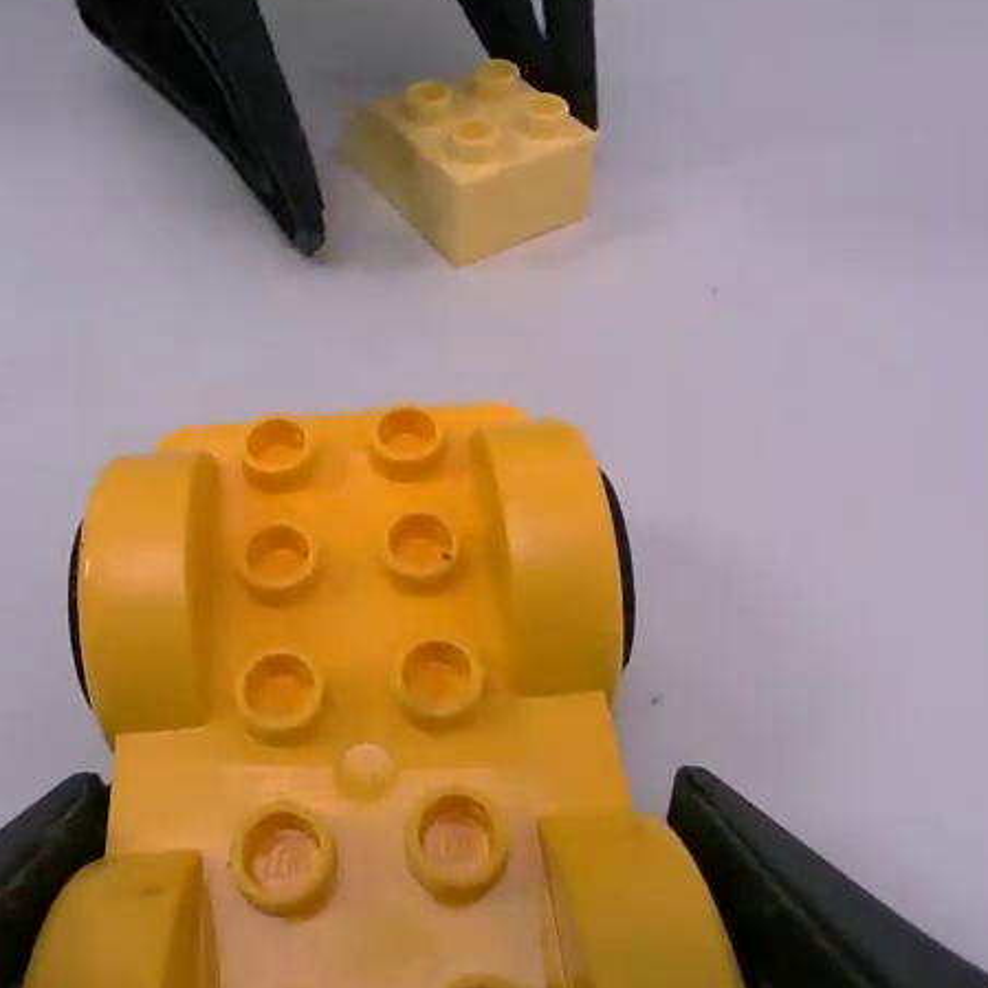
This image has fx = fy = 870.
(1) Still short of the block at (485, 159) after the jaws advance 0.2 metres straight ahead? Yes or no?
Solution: No.
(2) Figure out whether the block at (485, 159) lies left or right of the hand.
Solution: Right.
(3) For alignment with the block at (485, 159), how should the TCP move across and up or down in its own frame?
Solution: Right by 0.017 metres; up by 0.061 metres.
